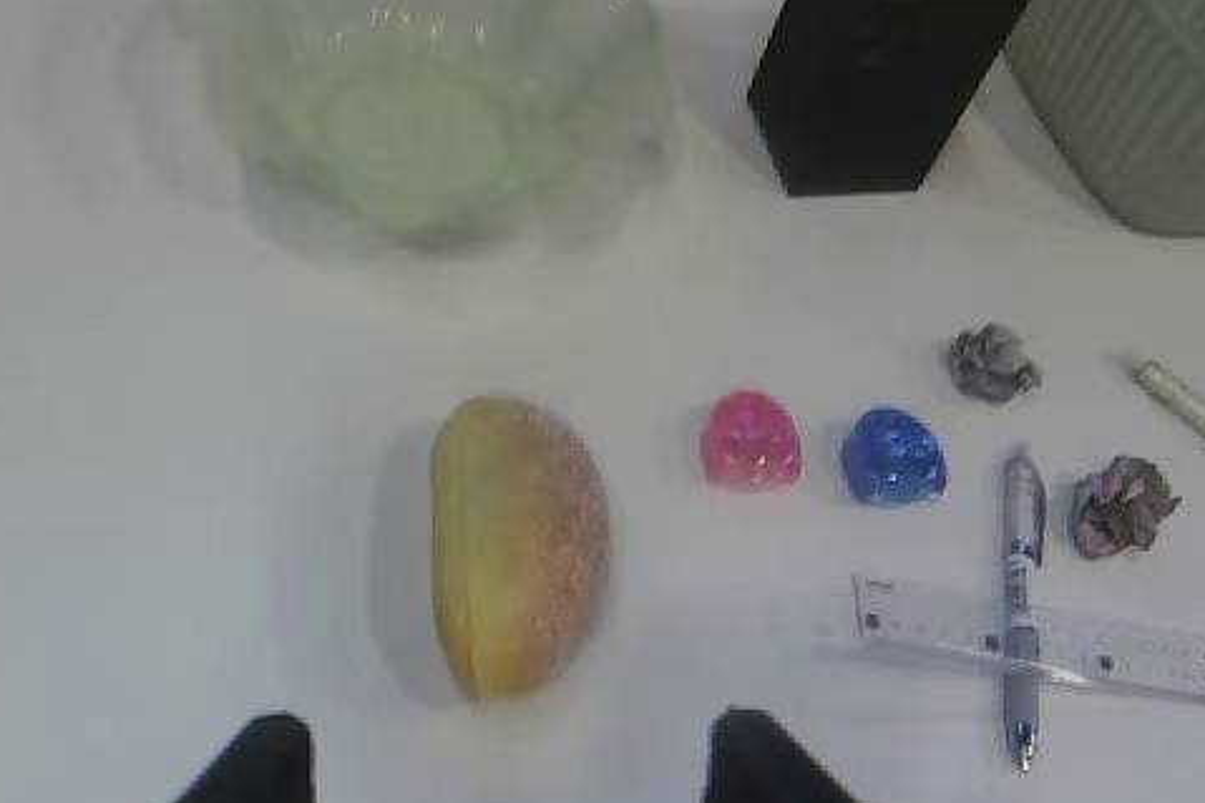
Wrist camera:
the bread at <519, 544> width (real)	6 cm
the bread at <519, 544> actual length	11 cm
